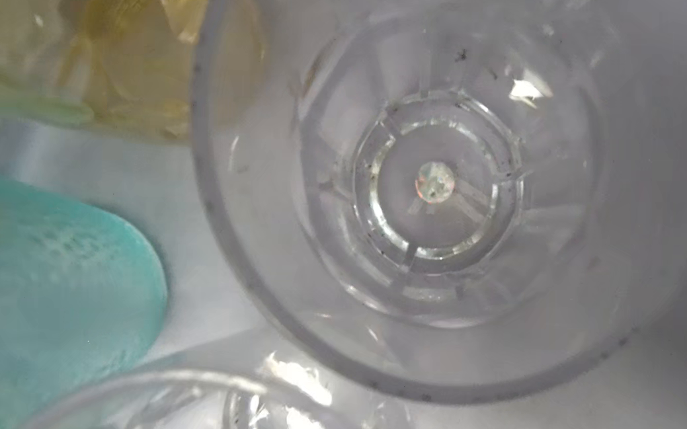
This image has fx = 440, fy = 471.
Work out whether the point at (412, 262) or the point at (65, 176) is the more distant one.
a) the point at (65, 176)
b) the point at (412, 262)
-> a
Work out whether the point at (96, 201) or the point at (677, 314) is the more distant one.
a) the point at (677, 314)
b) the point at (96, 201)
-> b
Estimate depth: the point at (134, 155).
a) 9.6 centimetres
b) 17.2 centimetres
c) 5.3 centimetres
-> b
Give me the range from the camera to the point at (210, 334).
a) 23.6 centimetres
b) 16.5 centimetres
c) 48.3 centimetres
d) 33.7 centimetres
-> b
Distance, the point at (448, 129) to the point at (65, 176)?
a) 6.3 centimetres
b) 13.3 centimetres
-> b
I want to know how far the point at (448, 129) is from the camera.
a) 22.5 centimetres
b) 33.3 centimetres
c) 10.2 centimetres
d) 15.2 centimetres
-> d
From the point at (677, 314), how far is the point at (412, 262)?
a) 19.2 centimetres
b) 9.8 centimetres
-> b
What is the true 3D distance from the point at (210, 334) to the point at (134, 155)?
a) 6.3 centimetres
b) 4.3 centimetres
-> a
